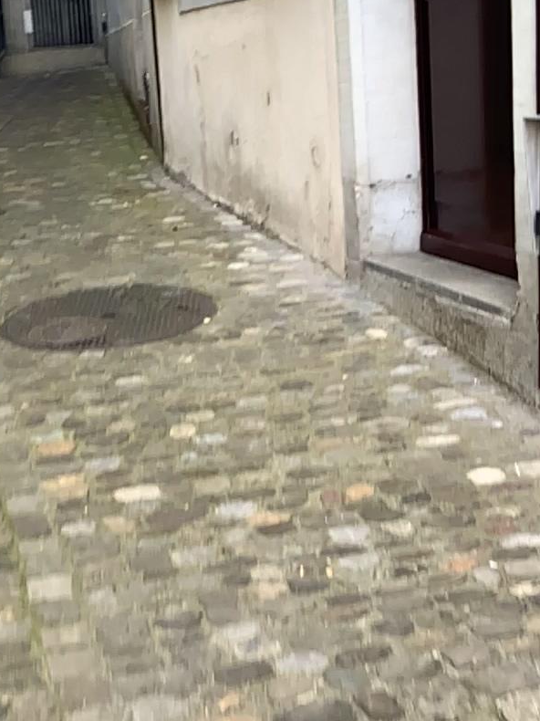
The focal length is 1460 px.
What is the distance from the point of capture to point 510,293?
12.6 ft

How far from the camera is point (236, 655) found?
260 cm

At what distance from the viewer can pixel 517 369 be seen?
3.70 meters

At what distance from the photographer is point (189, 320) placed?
182 inches

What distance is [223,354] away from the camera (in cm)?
426

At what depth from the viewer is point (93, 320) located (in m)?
4.68

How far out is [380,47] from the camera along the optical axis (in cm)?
469

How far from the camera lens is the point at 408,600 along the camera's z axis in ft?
9.02
